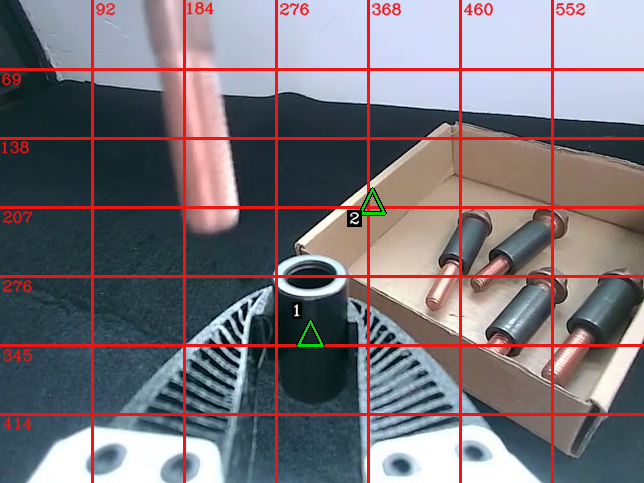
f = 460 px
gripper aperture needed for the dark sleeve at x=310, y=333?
19 mm

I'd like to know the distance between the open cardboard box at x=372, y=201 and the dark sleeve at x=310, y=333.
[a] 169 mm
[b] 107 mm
[a]

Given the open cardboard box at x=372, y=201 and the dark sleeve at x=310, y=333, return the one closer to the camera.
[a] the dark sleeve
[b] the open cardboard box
[a]

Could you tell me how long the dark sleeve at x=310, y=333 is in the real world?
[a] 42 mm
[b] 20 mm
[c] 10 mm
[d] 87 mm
[a]

